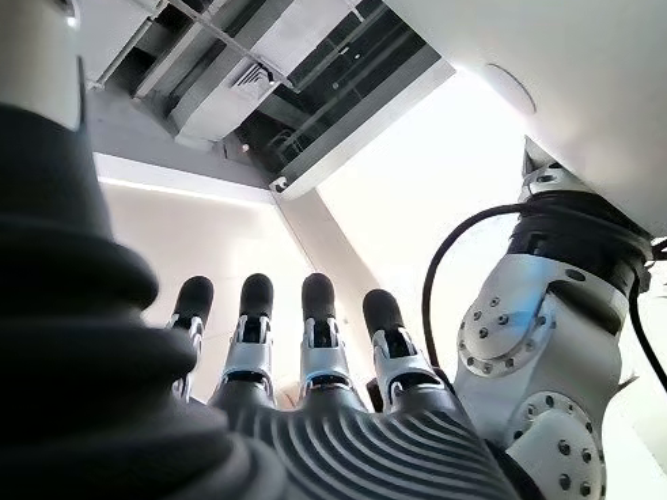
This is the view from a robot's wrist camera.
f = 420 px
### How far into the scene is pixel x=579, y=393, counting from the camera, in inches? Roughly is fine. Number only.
8

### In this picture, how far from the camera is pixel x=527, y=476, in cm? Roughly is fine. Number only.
19

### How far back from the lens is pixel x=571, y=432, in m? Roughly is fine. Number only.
0.20

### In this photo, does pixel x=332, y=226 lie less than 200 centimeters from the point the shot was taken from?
no

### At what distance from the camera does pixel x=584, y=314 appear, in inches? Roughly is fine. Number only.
9

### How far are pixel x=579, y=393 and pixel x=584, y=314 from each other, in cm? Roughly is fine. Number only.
4

